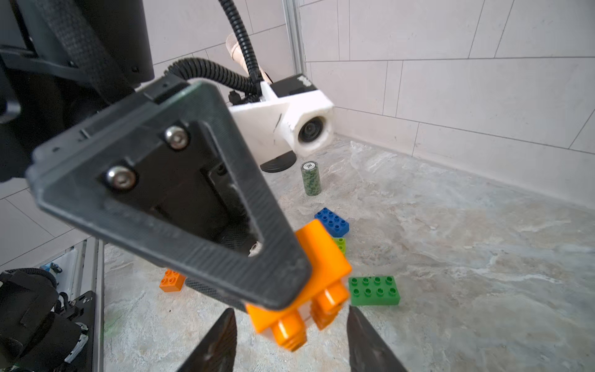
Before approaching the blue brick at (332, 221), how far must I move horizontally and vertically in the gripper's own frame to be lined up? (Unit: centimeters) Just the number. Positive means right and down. [8.0, 13.3]
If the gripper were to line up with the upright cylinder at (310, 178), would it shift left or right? right
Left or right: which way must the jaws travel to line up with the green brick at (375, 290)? right
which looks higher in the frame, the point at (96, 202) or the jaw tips the point at (96, 202)
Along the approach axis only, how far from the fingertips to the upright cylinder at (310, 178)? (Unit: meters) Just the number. 0.389
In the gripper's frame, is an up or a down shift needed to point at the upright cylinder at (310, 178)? down
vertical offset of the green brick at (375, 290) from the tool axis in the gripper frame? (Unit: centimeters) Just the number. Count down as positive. 15.7
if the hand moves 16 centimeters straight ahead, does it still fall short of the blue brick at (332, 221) yep
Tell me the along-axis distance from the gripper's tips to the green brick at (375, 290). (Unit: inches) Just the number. 5.9
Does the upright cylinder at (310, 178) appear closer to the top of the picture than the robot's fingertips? yep
